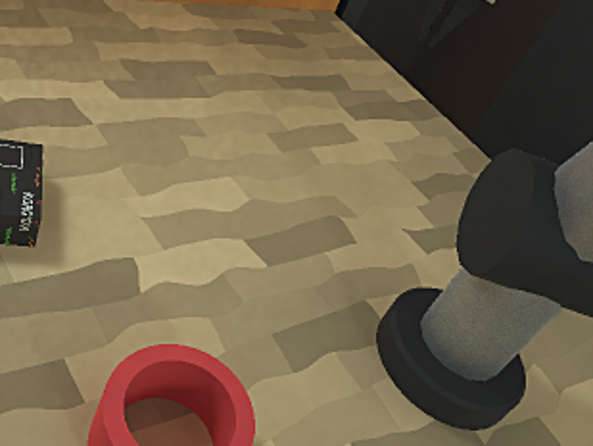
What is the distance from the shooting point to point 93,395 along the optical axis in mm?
474

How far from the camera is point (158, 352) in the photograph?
0.463 m

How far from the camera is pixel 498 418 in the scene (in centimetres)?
58.9

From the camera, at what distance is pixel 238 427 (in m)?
0.448

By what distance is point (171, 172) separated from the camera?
2.245 ft

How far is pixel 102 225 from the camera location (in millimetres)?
592

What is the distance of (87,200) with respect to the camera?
1.990ft
